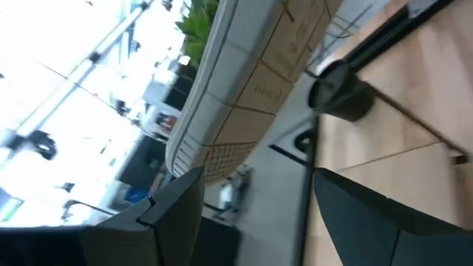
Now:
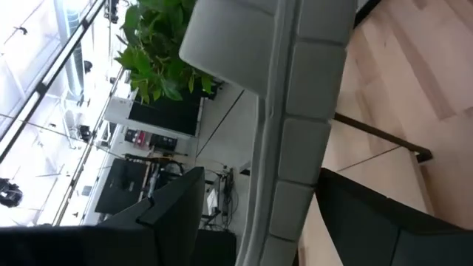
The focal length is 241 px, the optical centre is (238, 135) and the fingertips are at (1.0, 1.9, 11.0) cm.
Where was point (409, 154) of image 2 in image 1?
[446, 152]
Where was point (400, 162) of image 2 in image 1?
[433, 158]
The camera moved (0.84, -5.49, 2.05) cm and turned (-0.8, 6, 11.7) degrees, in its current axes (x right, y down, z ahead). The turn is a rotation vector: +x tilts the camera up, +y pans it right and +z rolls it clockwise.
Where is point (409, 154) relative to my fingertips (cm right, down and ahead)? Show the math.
In image 1: (446, 152)
Lens distortion: small
With the camera's turn undone = (446, 152) rotated by (0.8, -6, -11.7) degrees = (405, 111)
Shift in y = 111 − 154 = -43 px
Pixels from centre = 111 − 135 = -24 px
Depth = (focal length × move down − pixels from centre × move ahead) ÷ shift = (241 × (-5.49) − (-24) × 2.05) ÷ (-43) = (-1323.09 − (-49.2)) ÷ (-43) = -1273.89 ÷ (-43) = 29.6 cm
Right of the camera ≈ 21.3 cm
Down from the camera ≈ 2.4 cm
Offset = (right, down, depth) − fingertips = (21.3, 2.4, 29.6) − (1.0, 1.9, 11.0) = (20.3, 0.5, 18.6) cm
Between the fingers? no
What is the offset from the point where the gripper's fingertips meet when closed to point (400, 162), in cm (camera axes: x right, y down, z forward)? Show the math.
In image 1: (433, 158)
Lens distortion: small
With the camera's turn undone = (433, 158) rotated by (0.8, -6, -11.7) degrees = (395, 118)
Shift in y = 118 − 162 = -44 px
Pixels from centre = 118 − 135 = -17 px
Depth = (focal length × move down − pixels from centre × move ahead) ÷ shift = (241 × (-5.49) − (-17) × 2.05) ÷ (-44) = (-1323.09 − (-34.85)) ÷ (-44) = -1288.24 ÷ (-44) = 29.3 cm
Right of the camera ≈ 19.9 cm
Down from the camera ≈ 3.4 cm
Offset = (right, down, depth) − fingertips = (19.9, 3.4, 29.3) − (1.0, 1.9, 11.0) = (18.9, 1.5, 18.3) cm
Between the fingers? no
